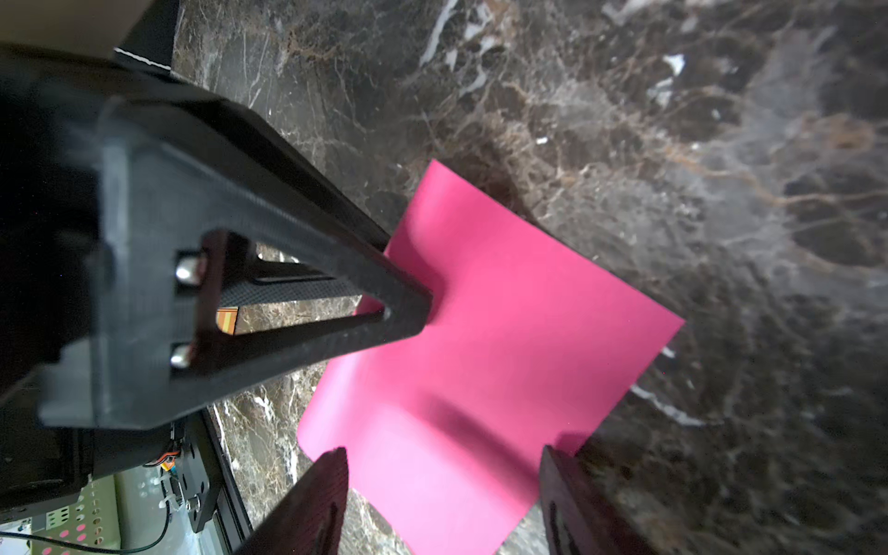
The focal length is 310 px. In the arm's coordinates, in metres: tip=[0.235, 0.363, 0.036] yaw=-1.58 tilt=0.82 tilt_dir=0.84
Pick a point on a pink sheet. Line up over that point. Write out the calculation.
Pink sheet: at (445, 407)
Going straight down, the gripper lands at: (464, 448)
Offset right in the image ≈ -0.007 m
Offset up in the image ≈ 0.012 m
Image right, in the arm's axes = (cos(yaw), sin(yaw)) = (cos(-1.58), sin(-1.58)) = (-0.009, -1.000)
Image up, in the arm's axes = (-sin(yaw), cos(yaw)) = (1.000, -0.009)
Move = offset right * image right + offset up * image up = -0.007 * (-0.009, -1.000) + 0.012 * (1.000, -0.009) = (0.012, 0.007) m
Goal = tip + move = (0.235, 0.363) + (0.012, 0.007) = (0.247, 0.370) m
Length of the move = sqrt(0.012^2 + 0.007^2) = 0.014 m
Lined up already (within 0.02 m)? 0.014 < 0.02, so yes
